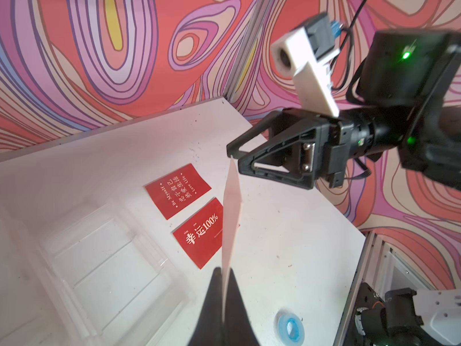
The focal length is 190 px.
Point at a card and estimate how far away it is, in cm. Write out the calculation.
Position in the image: (175, 190)
Opposite edges: (155, 203), (198, 173)
Size in the image = √((198 - 155)² + (203 - 173)²) = 52 px
Actual size ≈ 13.9 cm
Distance = focal length · actual size / size in the image = 190 · 13.9 / 52 = 50.8 cm
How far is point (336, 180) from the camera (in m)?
0.204
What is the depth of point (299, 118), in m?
0.213
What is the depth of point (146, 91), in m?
0.572
